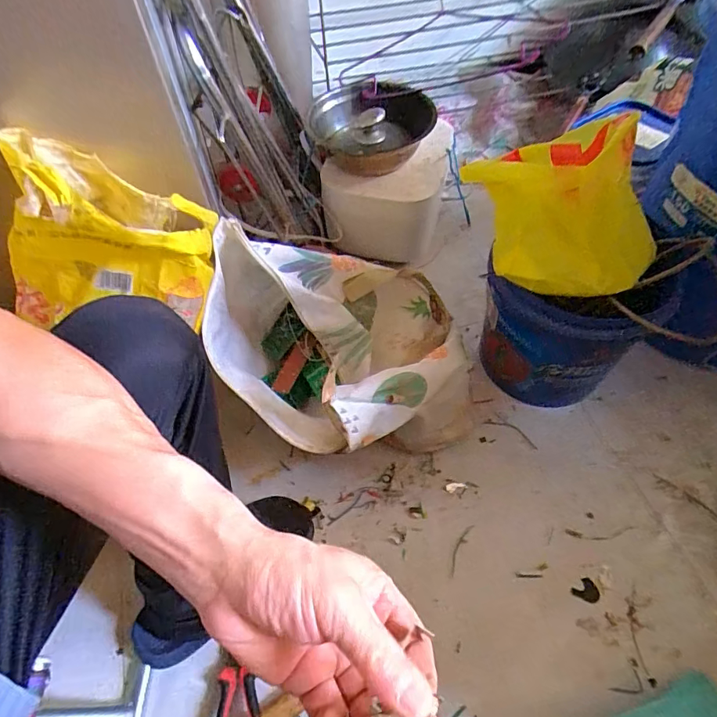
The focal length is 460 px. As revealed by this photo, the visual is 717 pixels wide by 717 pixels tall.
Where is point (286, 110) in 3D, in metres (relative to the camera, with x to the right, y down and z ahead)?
(-0.165, -0.565, 1.059)

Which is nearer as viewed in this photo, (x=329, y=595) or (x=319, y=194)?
(x=329, y=595)

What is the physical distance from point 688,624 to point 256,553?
2.210 feet

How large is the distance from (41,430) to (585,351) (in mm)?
645

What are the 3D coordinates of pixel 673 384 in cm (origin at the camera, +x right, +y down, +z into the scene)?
(56.5, 4.7, 83.2)

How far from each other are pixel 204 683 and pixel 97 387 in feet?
1.707

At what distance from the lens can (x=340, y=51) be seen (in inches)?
39.89

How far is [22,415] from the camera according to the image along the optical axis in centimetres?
27.5

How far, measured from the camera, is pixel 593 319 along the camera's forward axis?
62.4 cm

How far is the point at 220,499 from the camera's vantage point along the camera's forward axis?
0.907 ft

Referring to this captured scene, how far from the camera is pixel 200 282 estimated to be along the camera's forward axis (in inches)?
21.15

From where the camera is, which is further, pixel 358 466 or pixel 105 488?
pixel 358 466

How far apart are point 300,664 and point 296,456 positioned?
523 millimetres

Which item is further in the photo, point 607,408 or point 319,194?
point 319,194

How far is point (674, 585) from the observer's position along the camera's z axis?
65.0 centimetres

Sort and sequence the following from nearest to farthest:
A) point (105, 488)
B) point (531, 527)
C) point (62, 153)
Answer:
1. point (105, 488)
2. point (62, 153)
3. point (531, 527)

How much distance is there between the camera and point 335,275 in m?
0.677

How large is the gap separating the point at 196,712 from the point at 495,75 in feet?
4.765

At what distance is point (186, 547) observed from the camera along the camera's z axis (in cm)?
26.0

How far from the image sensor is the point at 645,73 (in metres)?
1.048

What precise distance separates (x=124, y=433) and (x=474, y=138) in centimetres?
125.7

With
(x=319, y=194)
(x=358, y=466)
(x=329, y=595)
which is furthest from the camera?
(x=319, y=194)

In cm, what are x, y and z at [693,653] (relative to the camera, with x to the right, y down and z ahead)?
(43.8, 38.6, 60.6)
